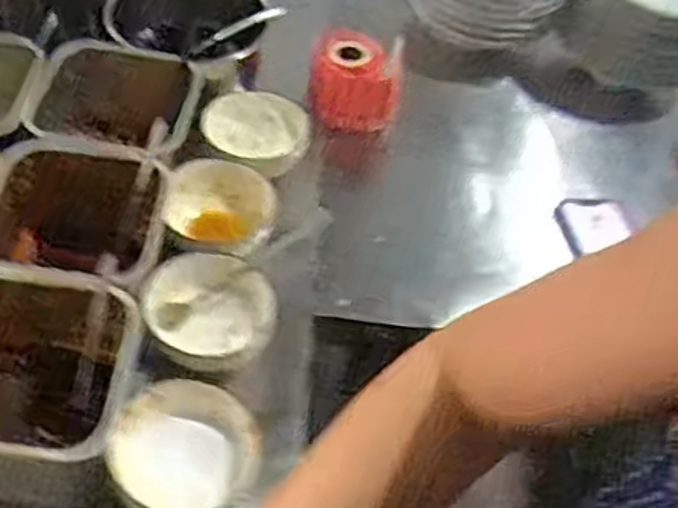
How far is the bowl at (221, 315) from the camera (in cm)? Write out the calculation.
Opposite edges: (141, 312), (278, 312)
Physical span ≈ 12.4 cm
Span in the image = 278 − 141 = 137 px
Focal length ≈ 890 px
Depth = focal length × physical span / span in the image = 890 × 12.4 / 137 = 80.6 cm
